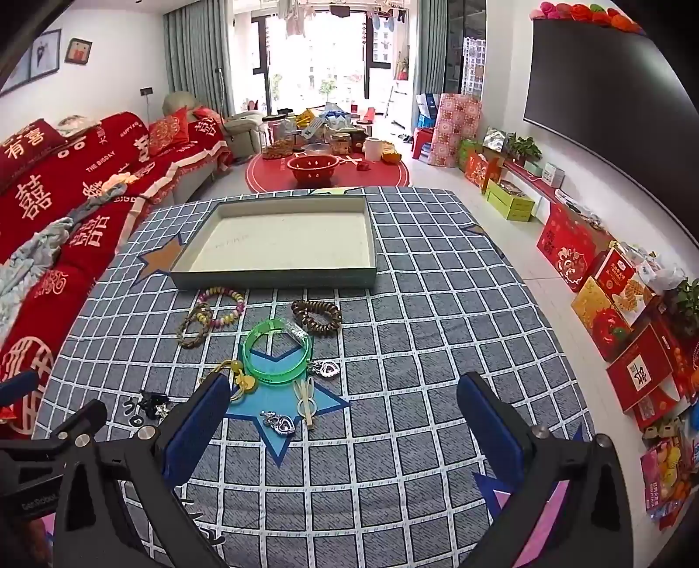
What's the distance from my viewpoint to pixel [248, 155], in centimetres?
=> around 231.5 centimetres
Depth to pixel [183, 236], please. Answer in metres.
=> around 0.449 metres
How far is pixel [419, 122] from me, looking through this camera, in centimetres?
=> around 261.3 centimetres
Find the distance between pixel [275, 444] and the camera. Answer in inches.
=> around 8.3 inches
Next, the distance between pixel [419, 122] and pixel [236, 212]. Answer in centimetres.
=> around 309.6 centimetres
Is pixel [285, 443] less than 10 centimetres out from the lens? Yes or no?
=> no
